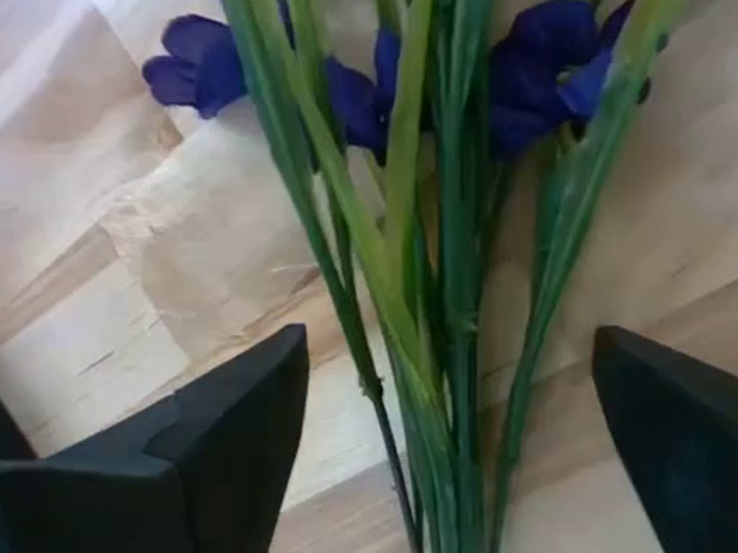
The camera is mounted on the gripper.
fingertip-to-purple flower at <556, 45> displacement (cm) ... right 1.4, up 5.6 and back 0.2
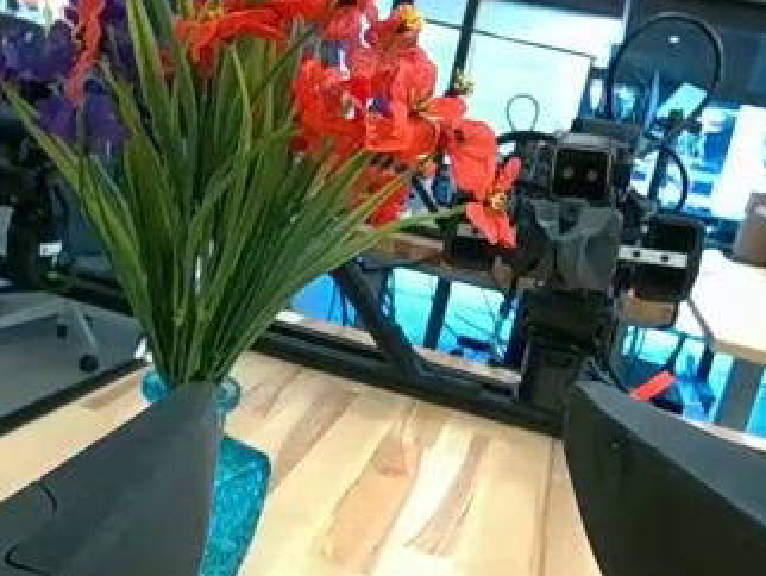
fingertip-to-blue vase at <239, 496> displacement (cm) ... left 5.8, down 16.4 and forward 21.3
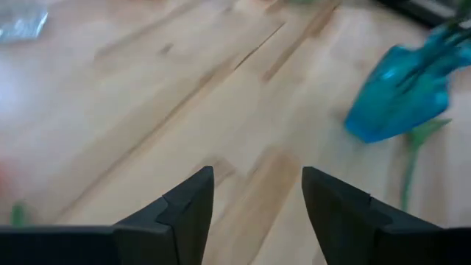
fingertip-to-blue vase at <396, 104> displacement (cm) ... right 14.5, up 0.4 and forward 13.2
